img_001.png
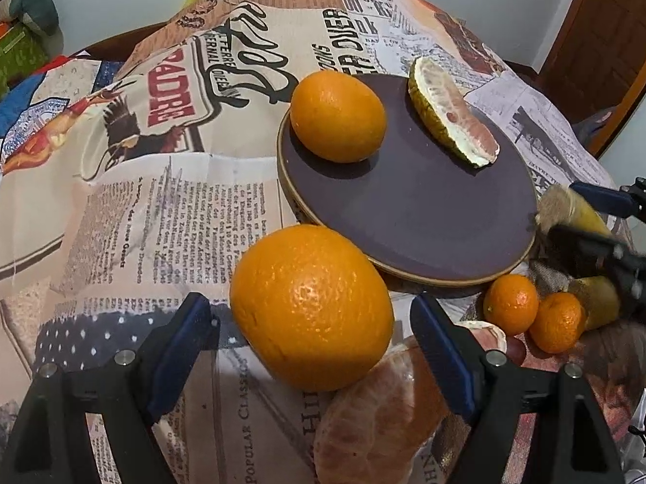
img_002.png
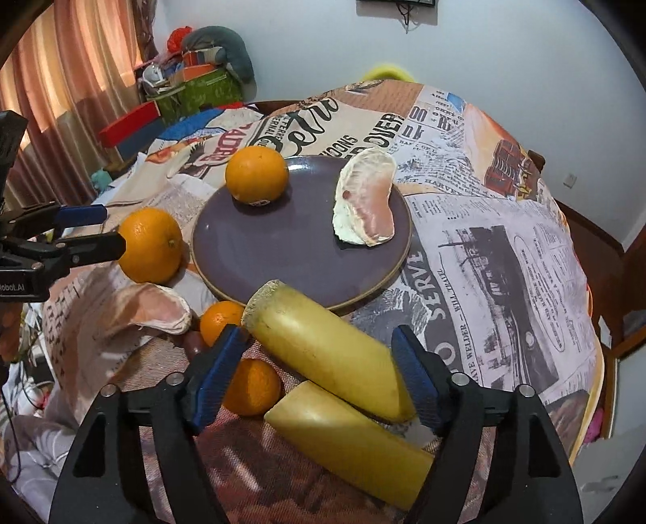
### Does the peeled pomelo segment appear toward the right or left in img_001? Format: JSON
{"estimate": "right"}

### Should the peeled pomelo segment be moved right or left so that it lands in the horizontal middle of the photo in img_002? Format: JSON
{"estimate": "right"}

